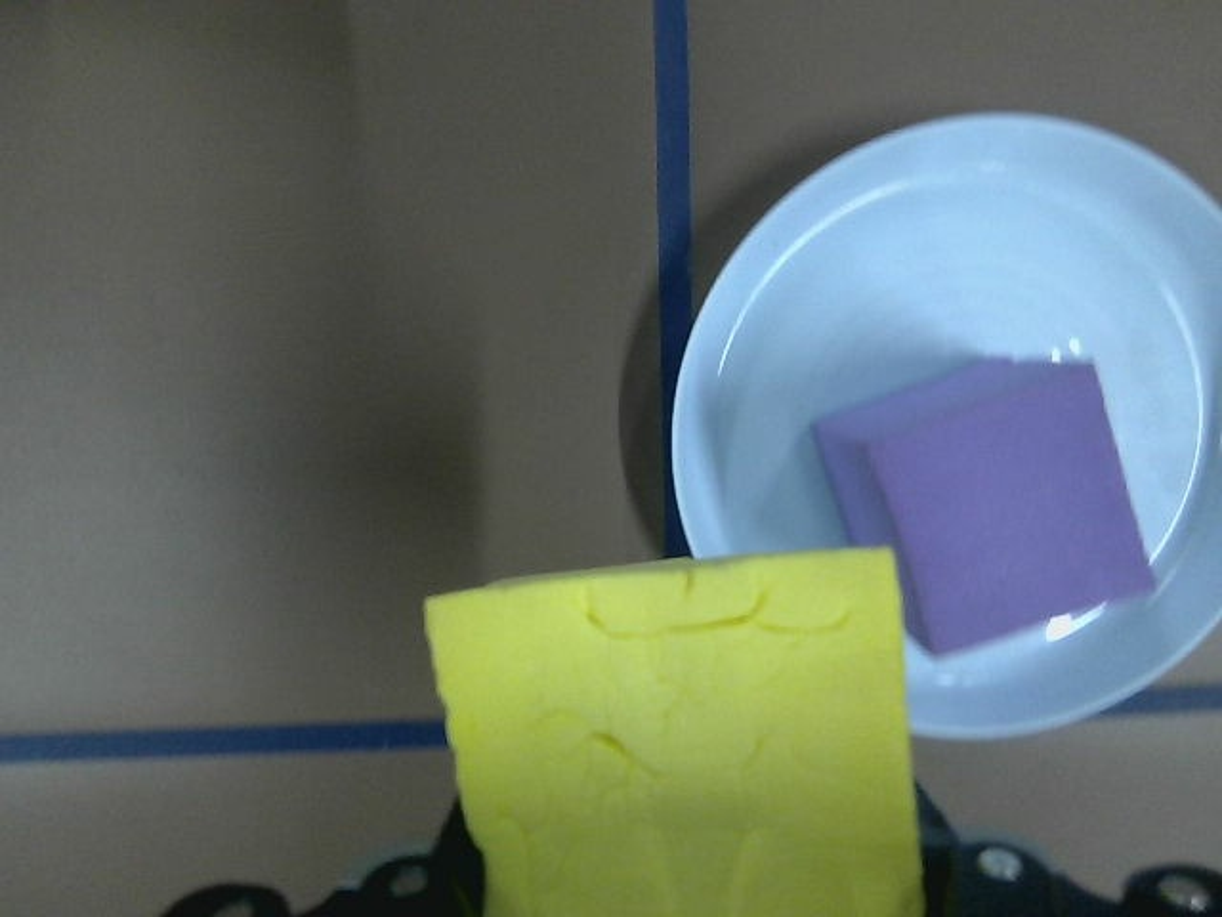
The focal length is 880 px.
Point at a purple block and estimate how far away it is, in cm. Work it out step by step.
Location: (993, 499)
Edge pixels: (852, 544), (1119, 459)
Size in pixels = sqrt((1119 - 852)**2 + (544 - 459)**2) = 280 px
Real size ~ 7.4 cm
Depth = focal length * real size / size in pixels = 880 * 7.4 / 280 = 23.3 cm
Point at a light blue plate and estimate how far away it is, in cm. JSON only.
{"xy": [869, 306], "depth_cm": 26.7}
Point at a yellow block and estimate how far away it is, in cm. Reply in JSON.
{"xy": [680, 725], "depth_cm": 11.0}
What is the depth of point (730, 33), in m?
0.26
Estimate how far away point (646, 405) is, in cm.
27.6
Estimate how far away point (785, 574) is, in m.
0.11
